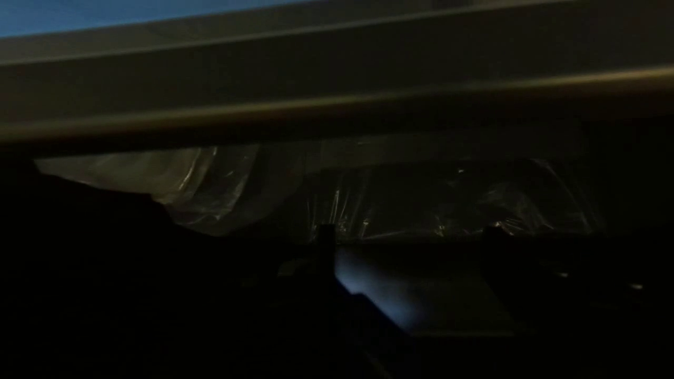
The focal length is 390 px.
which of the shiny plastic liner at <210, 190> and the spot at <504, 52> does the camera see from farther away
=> the shiny plastic liner at <210, 190>
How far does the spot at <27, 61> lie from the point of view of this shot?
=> Close to 9.1cm.
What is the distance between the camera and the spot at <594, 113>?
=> Depth: 7.8cm.
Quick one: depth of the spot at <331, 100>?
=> Roughly 7.8cm.
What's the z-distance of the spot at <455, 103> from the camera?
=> That's 7.6cm.
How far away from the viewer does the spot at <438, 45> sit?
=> Close to 7.4cm.
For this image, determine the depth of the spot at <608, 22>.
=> I'd say 7.1cm.
